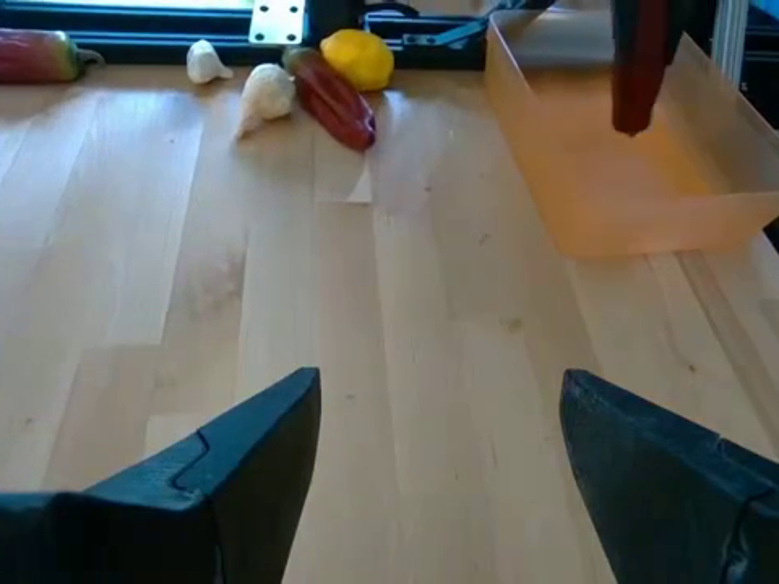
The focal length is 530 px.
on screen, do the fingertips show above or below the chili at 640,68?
below
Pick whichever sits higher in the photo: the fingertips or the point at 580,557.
the fingertips
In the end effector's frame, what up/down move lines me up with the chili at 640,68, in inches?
3.1 up
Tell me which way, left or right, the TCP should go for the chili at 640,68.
right
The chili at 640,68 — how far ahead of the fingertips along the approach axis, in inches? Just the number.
11.1
